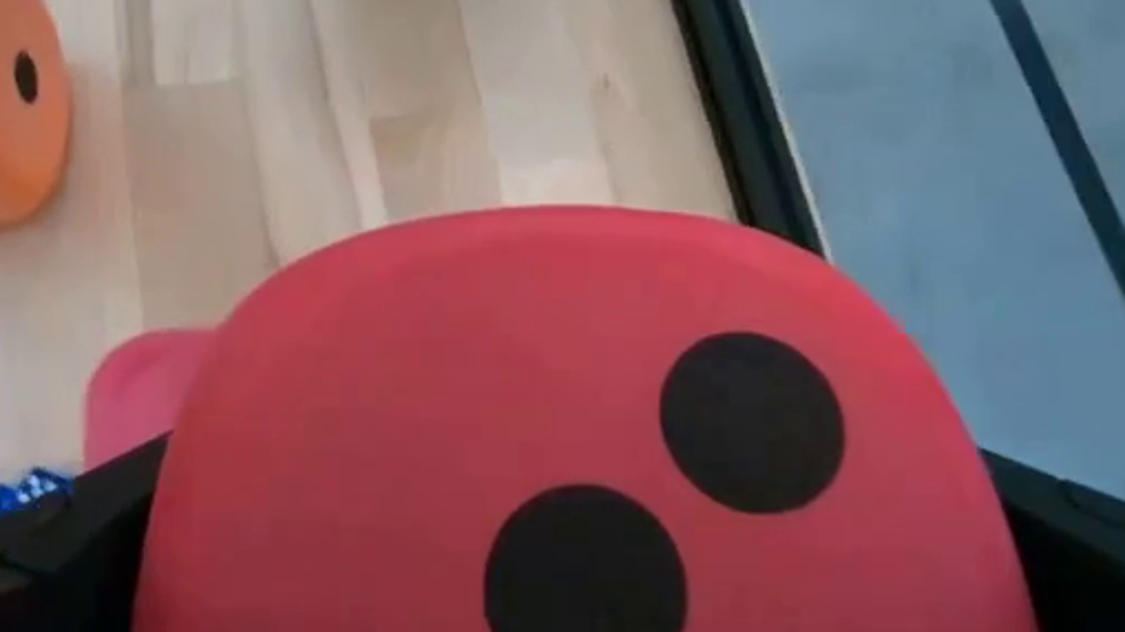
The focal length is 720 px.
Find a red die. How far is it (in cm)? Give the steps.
Location: (573, 469)
Edge pixels: (166, 457), (978, 457)
Span in pixels = 978 − 166 = 812 px
Physical span ≈ 7.6 cm
Distance = focal length × physical span / span in pixels = 720 × 7.6 / 812 = 6.7 cm
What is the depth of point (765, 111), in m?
0.299
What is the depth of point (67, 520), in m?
0.067
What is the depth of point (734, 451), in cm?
6.5
